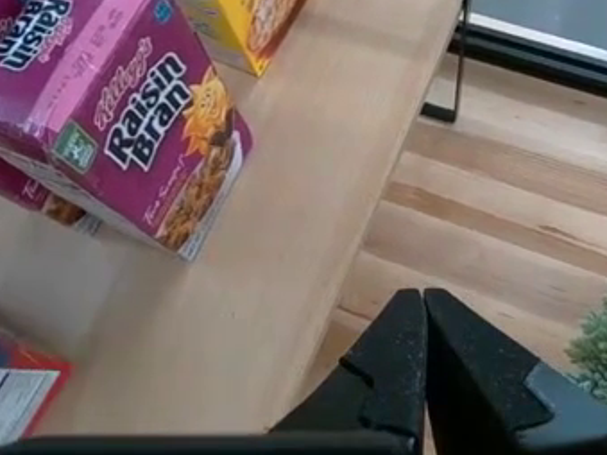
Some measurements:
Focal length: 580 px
the surface at (99,343) depth (from camera): 11.6 inches
the surface at (24,411) camera depth: 10.8 inches
the surface at (600,9) vs the surface at (115,260) nearer camera: the surface at (115,260)
